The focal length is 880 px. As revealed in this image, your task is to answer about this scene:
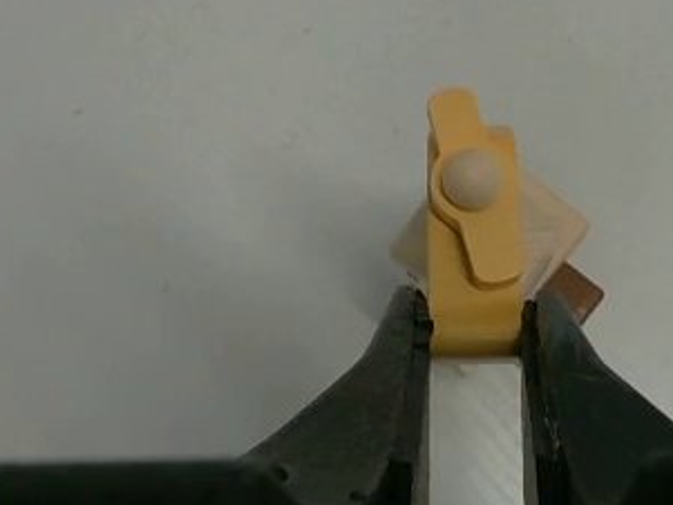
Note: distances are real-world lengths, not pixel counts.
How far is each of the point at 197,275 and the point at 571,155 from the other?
0.442 ft

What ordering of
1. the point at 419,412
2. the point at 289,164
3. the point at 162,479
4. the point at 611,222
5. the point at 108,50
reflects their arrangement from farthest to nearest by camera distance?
the point at 108,50 > the point at 289,164 > the point at 611,222 > the point at 419,412 > the point at 162,479

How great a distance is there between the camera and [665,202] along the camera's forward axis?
0.293 metres

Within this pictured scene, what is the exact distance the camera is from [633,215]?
29.3 centimetres

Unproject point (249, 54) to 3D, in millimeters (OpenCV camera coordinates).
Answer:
(-32, -73, 328)

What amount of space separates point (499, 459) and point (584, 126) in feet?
0.389

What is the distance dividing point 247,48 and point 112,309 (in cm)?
10.4

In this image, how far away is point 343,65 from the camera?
1.057 feet

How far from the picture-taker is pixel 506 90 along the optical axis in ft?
1.022

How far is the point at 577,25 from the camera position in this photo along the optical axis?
314mm

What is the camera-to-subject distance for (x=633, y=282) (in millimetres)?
288

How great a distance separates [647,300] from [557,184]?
0.050 m

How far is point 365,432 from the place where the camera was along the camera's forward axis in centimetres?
9.0

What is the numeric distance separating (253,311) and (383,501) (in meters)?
0.234

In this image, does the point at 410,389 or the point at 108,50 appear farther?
the point at 108,50

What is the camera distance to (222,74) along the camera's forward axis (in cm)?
32.8

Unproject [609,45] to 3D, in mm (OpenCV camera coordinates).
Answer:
(100, -76, 311)

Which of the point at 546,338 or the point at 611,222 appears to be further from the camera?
the point at 611,222

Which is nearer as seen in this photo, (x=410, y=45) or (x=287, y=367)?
(x=287, y=367)

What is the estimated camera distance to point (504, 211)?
0.136m

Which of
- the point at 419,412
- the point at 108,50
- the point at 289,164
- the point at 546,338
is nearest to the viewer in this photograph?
the point at 419,412

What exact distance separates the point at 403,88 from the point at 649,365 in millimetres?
130

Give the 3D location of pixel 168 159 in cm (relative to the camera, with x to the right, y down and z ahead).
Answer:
(-5.8, -3.3, 32.2)
